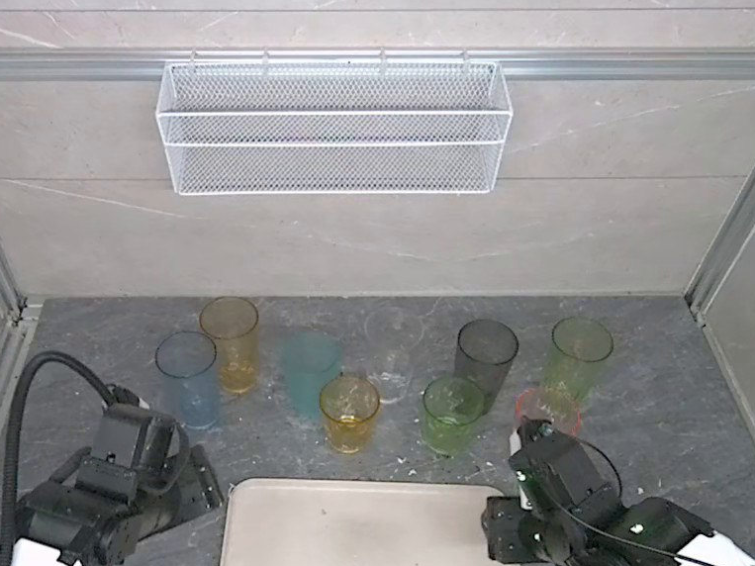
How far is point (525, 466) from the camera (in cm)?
65.0
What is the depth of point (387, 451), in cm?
104.5
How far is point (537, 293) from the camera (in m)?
1.266
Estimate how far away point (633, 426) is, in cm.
107.0
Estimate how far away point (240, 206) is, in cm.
112.9
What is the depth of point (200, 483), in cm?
71.4
